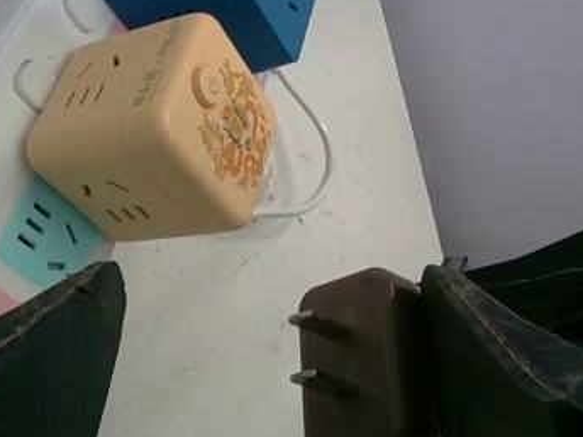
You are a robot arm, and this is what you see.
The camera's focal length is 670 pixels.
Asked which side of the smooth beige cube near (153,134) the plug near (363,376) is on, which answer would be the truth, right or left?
right
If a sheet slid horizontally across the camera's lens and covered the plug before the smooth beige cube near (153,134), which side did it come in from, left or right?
right
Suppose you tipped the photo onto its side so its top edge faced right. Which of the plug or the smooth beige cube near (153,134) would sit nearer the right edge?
the smooth beige cube
